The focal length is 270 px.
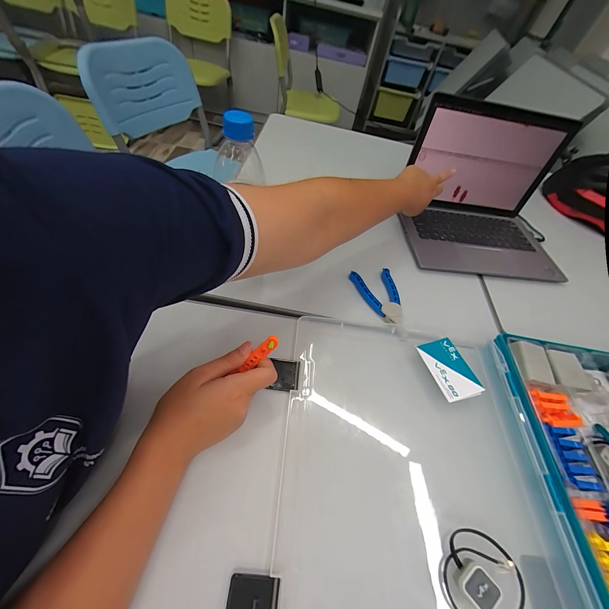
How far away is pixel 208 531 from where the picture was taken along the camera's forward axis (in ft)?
0.785

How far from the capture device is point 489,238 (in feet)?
1.774

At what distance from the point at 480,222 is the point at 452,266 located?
0.169 m

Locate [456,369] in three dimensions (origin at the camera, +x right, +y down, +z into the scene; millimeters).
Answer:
(188, 80, 336)

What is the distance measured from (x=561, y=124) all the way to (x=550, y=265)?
0.246m

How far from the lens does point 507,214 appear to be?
592mm

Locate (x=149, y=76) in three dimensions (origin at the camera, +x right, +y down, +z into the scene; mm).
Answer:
(-511, -749, 893)

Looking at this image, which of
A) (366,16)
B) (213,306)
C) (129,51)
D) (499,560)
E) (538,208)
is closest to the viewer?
(499,560)

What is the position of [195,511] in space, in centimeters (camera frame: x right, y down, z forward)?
(-9.8, 18.7, 24.5)

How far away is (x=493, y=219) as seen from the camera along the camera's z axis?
22.77 inches

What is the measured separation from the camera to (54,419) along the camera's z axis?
176 millimetres

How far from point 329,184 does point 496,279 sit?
38.2 cm

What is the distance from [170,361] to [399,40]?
5.784ft

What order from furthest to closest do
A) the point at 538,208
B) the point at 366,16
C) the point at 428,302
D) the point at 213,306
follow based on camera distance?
the point at 366,16 > the point at 538,208 > the point at 428,302 > the point at 213,306

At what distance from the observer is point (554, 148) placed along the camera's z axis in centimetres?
50.4

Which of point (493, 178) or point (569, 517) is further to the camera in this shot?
point (493, 178)

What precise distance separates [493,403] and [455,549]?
0.511 feet

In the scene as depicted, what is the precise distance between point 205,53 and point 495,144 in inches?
76.61

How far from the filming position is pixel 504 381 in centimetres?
33.0

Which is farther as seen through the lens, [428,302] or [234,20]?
[234,20]

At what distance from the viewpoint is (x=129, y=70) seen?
0.837 m

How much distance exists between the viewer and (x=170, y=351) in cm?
33.4

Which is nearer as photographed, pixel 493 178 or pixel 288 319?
pixel 288 319
